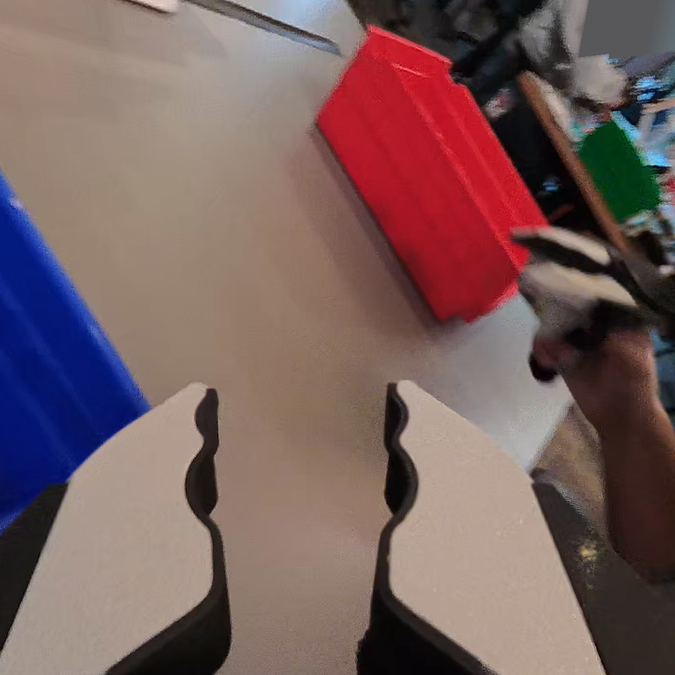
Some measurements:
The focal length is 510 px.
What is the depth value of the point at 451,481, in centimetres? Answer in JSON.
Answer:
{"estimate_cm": 9.0}
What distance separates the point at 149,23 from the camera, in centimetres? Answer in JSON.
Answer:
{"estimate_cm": 47.9}
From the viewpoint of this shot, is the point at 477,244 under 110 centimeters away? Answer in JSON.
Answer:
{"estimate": true}
